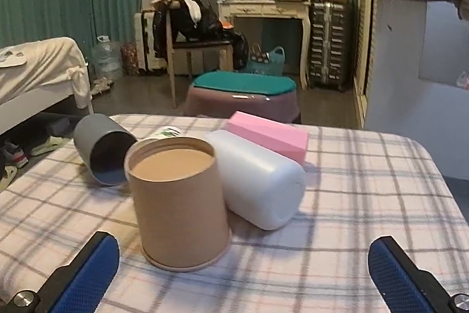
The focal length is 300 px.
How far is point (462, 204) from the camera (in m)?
1.026
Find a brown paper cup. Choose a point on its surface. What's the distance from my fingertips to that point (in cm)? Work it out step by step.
Where the fingertips would meet: at (247, 232), depth: about 12.9 cm
Brown paper cup: at (173, 176), depth: about 21.3 cm
Ahead = object depth - fingertip depth = 21.3 - 12.9 = 8.4 cm
Right of the fingertips: about -5.3 cm
Down from the fingertips: about -1.7 cm
Distance = sqrt(ahead^2 + right^2 + down^2) = sqrt(8.4^2 + (-5.3)^2 + (-1.7)^2) = 10.1 cm
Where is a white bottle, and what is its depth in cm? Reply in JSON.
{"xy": [265, 185], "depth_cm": 24.6}
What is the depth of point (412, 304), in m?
0.069
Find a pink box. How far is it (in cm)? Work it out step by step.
Pixel: (284, 139)
Edge pixels: (232, 115), (307, 149)
Size in the image = sqrt((307 - 232)^2 + (149 - 115)^2) = 82 px
True size: about 9.9 cm
Distance from the camera = focal length * true size / size in the image = 300 * 9.9 / 82 = 36.2 cm
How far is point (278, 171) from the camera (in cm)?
25.1
